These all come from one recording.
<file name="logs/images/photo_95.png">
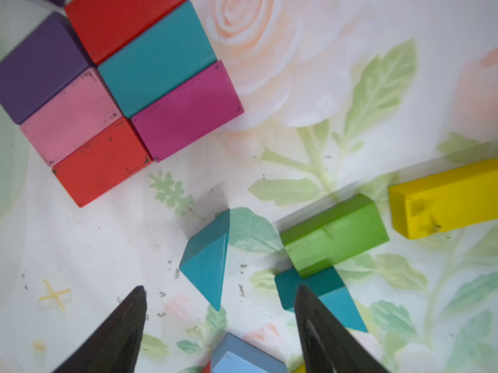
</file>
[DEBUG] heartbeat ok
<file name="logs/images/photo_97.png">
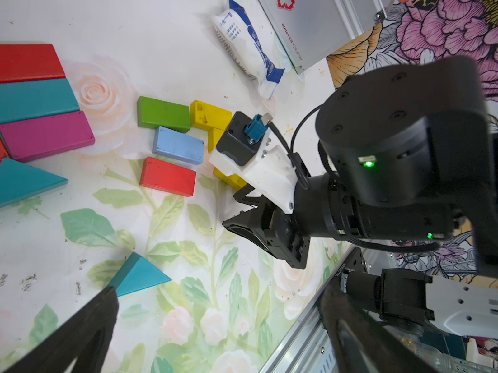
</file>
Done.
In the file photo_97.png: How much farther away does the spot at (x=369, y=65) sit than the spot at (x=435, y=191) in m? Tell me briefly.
Something like 0.451 m.
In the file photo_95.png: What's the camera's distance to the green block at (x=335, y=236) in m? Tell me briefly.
Around 0.142 m.
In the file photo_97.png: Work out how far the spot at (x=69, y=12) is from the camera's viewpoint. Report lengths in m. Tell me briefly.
Roughly 0.188 m from the viewpoint.
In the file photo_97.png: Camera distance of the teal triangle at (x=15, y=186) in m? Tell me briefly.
It's roughly 0.132 m from the lens.
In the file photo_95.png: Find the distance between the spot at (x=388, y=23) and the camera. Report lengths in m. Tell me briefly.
Maybe 0.121 m.
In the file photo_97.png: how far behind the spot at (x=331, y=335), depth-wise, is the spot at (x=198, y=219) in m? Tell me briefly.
Approximately 0.167 m.
